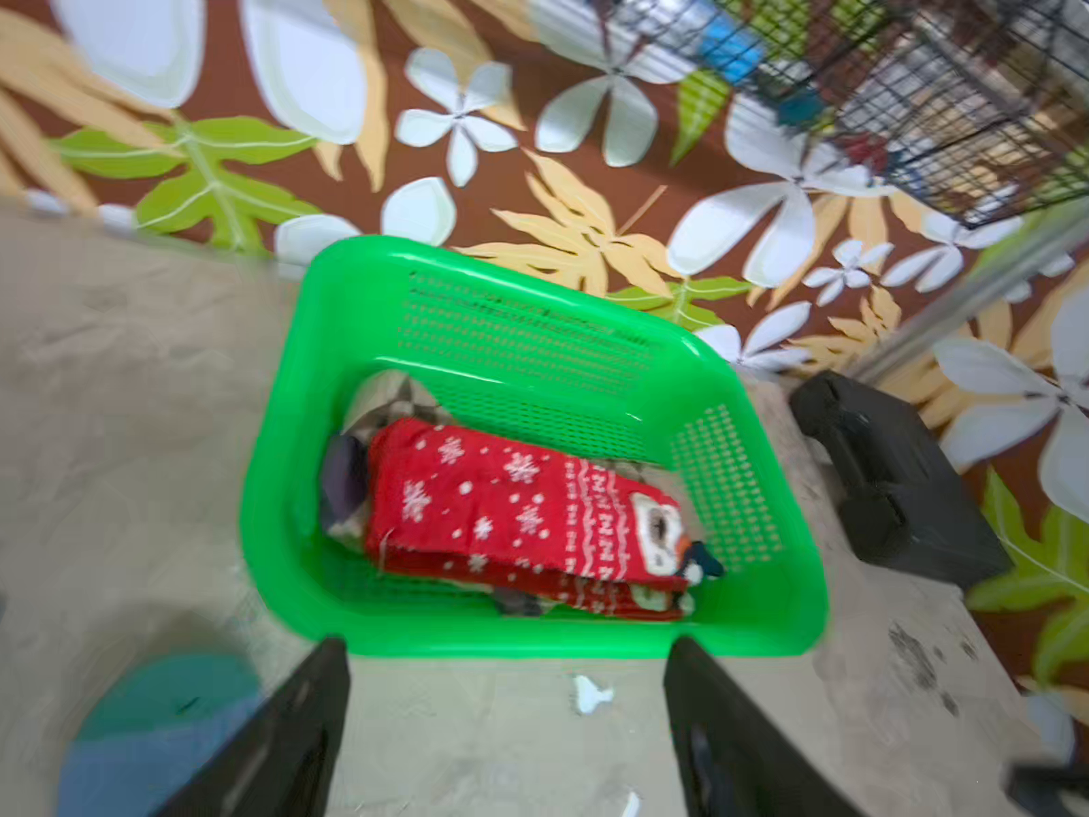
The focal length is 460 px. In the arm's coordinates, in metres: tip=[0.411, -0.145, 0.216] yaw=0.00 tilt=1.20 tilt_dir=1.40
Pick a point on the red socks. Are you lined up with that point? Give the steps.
Red socks: at (501, 510)
Going straight down, the gripper lands at: (354, 751)
Offset right in the image ~ 0.058 m
Offset up in the image ~ 0.117 m
Image right, in the arm's axes = (cos(yaw), sin(yaw)) = (cos(0.00), sin(0.00)) = (1.000, 0.000)
Image up, in the arm's axes = (-sin(yaw), cos(yaw)) = (0.000, 1.000)
Move = offset right * image right + offset up * image up = 0.058 * (1.000, 0.000) + 0.117 * (0.000, 1.000) = (0.058, 0.117) m
Goal = tip + move = (0.411, -0.145) + (0.058, 0.117) = (0.469, -0.028) m
Length of the move = sqrt(0.058**2 + 0.117**2) = 0.131 m
Lined up (within 0.02 m)? 0.131 >= 0.02, so no
